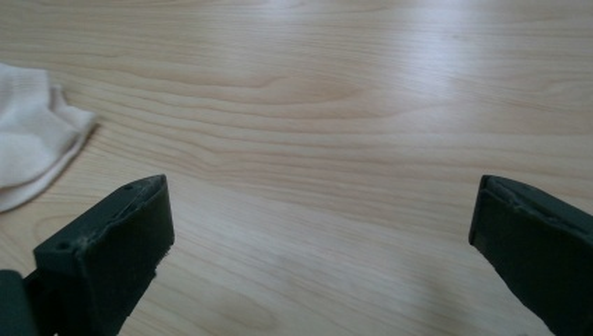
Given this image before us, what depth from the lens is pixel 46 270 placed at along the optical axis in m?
0.056

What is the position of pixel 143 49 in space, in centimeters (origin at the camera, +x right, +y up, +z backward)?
(-11.8, 9.2, -23.4)

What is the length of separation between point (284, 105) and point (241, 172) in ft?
0.165

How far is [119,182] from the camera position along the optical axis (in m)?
0.156

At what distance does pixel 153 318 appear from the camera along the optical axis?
0.373ft

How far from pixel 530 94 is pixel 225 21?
21.5 cm

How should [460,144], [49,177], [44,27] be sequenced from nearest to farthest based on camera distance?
[460,144], [49,177], [44,27]

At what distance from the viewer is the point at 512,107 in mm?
152

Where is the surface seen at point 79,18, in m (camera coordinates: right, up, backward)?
(-0.201, 0.140, -0.281)

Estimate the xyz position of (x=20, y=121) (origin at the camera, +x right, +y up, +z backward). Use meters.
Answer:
(-0.180, 0.031, -0.197)

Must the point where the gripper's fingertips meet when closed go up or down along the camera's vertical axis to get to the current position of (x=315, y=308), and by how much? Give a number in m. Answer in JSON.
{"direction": "down", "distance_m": 0.042}

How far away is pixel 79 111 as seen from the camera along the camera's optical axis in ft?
0.640

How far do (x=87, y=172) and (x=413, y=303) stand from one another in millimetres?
170

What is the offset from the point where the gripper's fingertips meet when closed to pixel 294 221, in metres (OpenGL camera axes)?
(-0.009, -0.015, -0.018)

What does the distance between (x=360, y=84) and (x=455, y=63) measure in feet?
0.182

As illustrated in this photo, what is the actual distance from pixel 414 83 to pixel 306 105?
61 millimetres

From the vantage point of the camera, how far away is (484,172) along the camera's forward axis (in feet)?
0.425

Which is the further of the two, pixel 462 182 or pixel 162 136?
pixel 162 136

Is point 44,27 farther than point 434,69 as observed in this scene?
Yes

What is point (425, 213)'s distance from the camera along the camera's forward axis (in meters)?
0.124

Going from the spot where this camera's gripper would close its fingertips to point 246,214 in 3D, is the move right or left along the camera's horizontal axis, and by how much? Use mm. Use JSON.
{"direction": "left", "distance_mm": 31}

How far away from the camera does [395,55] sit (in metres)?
0.189

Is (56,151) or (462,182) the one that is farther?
(56,151)

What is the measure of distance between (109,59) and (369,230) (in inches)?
9.10

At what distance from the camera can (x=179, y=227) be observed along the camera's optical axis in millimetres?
135

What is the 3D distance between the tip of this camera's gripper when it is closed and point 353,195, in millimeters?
28

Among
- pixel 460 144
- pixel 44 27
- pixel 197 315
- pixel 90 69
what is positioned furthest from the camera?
pixel 44 27
